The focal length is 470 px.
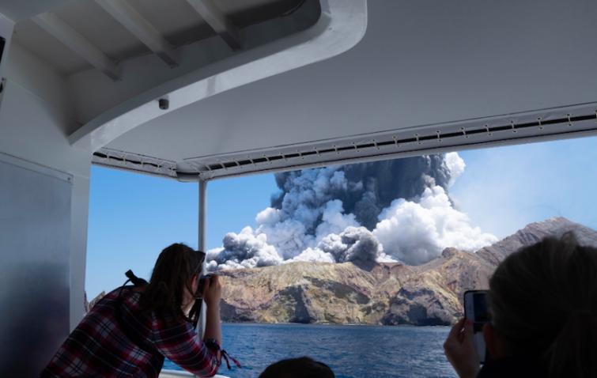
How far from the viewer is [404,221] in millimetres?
23188

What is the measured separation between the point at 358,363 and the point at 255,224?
31.2 feet

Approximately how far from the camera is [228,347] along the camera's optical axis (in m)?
23.8

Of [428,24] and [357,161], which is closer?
[428,24]

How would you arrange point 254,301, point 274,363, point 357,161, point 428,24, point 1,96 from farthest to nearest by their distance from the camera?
point 254,301, point 357,161, point 428,24, point 1,96, point 274,363

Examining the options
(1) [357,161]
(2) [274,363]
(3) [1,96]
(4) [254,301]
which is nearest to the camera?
(2) [274,363]

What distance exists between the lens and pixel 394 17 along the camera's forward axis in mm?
1709

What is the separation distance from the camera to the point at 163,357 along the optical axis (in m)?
1.35

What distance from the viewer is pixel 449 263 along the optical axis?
2153 centimetres

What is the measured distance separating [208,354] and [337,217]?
23608mm

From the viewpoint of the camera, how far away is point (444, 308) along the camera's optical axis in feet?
61.4

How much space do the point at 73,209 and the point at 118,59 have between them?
650mm

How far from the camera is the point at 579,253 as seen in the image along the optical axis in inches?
19.0

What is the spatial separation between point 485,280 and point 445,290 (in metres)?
20.6

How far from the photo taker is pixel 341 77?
2.20 m

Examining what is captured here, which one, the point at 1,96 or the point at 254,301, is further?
the point at 254,301

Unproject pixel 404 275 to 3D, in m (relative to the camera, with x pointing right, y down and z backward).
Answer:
(4.69, 3.84, -20.70)

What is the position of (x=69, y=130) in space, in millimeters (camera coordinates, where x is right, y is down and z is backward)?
(-966, -248, -1968)

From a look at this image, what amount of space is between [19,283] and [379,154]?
6.96 feet

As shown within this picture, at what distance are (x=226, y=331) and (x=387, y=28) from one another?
2422cm

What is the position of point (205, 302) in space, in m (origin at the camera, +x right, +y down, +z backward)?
(-0.29, 0.36, -1.48)

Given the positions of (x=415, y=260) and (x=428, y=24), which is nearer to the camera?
(x=428, y=24)

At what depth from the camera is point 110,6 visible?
1518 millimetres
